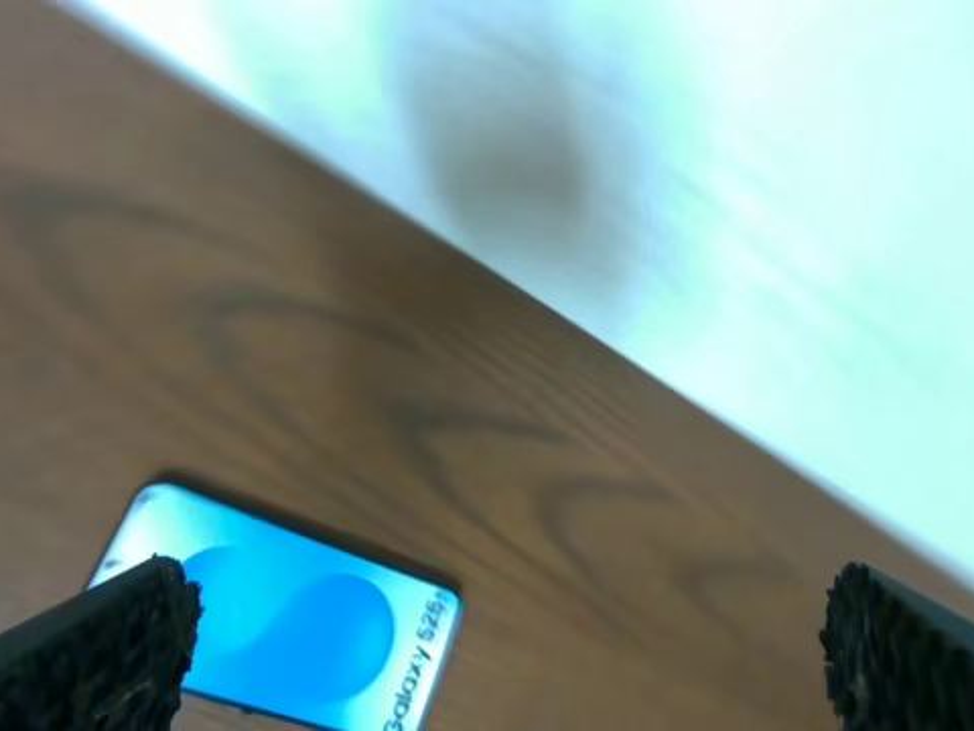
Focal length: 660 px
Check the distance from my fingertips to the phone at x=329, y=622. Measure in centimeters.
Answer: 23.3 cm
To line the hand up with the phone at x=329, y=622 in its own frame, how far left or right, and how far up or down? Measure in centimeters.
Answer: left 8.4 cm and down 16.2 cm
